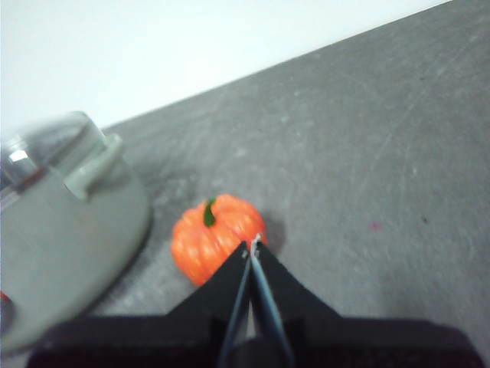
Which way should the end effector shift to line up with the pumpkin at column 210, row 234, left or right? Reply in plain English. Easy: left.
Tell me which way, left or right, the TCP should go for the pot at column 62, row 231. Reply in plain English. I'm going with left.
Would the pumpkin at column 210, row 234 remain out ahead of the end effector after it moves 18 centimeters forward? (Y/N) N
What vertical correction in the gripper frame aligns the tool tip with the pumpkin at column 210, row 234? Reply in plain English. You'd move 6.8 centimeters down.
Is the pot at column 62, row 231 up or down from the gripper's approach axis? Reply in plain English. Go down.
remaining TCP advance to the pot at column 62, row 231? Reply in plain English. 14.7 centimeters in the pointing direction.
